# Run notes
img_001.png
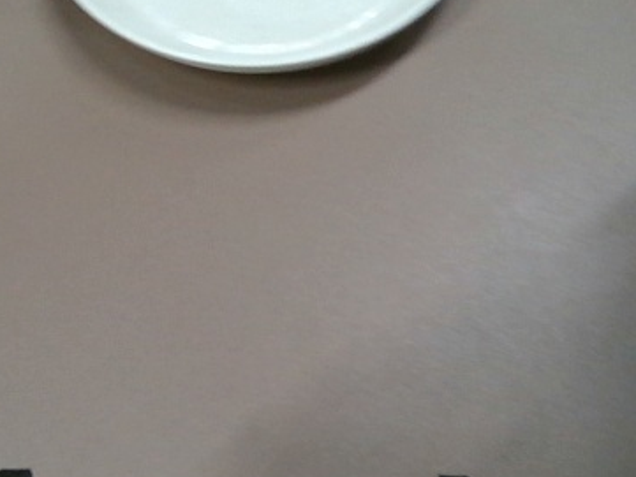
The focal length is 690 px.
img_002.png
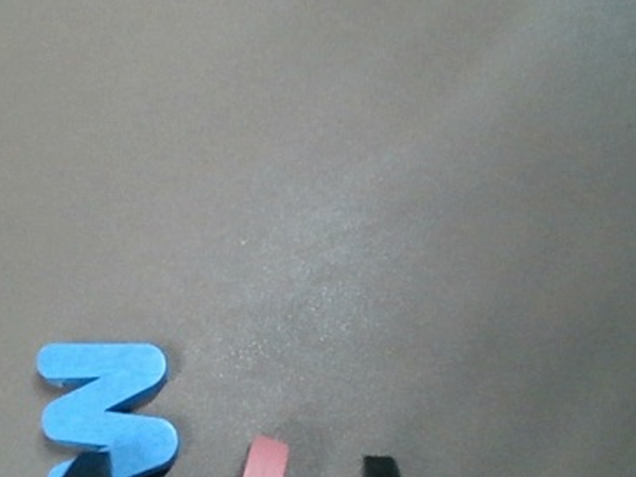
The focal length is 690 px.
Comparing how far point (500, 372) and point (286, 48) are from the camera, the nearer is point (500, 372).
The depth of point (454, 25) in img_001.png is 304 millimetres.
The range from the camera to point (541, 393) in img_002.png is 187 millimetres.
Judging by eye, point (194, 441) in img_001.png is 239 millimetres from the camera.
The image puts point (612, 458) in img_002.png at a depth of 182 millimetres.
